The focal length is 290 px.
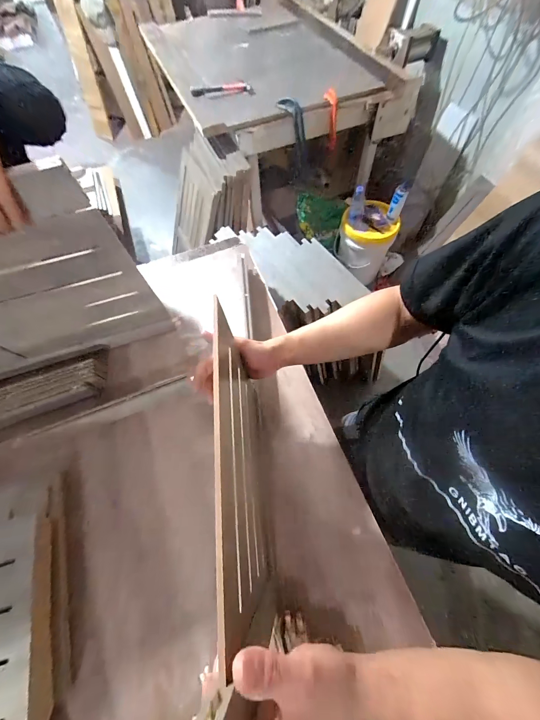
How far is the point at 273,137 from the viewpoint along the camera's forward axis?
1268 mm

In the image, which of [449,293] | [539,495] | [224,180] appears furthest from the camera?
[224,180]

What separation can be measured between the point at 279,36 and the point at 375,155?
2.531 ft

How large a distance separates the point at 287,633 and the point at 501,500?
0.360m

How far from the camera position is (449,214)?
56.53 inches

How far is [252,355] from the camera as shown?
0.450 meters

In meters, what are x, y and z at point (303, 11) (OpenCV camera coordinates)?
(0.180, -1.787, 1.568)

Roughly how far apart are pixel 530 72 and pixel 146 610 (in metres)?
1.977

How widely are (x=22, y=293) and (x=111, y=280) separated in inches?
5.01

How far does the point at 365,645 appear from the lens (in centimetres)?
40.3

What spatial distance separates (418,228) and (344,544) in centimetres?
181.8

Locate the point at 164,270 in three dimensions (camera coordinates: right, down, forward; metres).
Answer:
(-0.288, -0.243, 0.816)

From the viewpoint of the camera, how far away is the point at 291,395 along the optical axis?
0.677 meters

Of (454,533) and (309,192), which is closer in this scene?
(454,533)

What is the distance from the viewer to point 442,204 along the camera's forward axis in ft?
5.198

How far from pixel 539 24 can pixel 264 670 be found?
1808 millimetres

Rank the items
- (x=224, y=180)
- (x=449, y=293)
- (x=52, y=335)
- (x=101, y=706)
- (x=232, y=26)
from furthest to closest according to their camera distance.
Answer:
(x=232, y=26), (x=224, y=180), (x=52, y=335), (x=101, y=706), (x=449, y=293)

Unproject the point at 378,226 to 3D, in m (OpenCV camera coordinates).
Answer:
(0.568, -0.688, 1.518)

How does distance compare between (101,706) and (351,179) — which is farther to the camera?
(351,179)

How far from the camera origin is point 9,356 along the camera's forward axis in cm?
57.8

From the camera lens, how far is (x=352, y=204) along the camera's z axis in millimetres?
1475

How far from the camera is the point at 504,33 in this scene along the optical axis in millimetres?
1054
